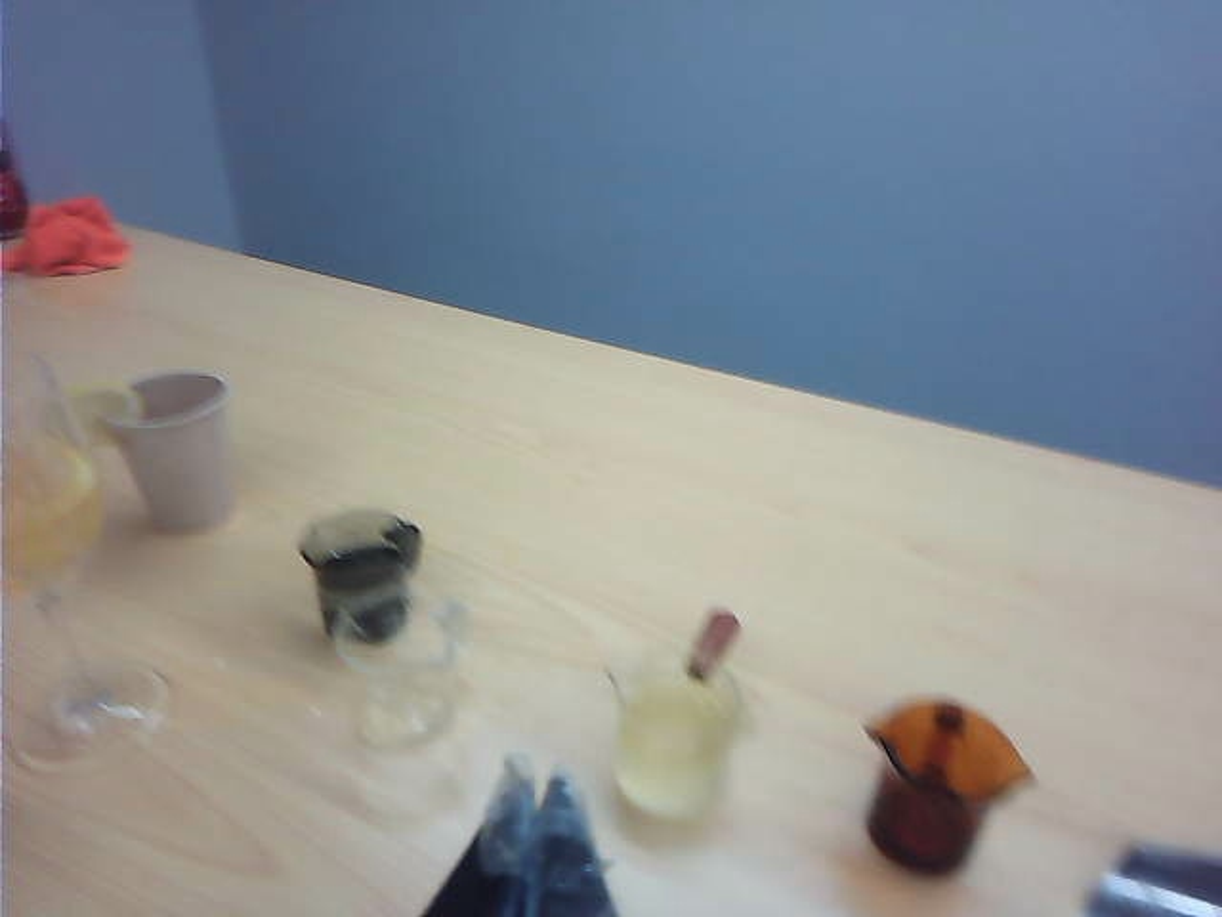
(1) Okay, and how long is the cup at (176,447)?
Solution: 4.2 in end to end.
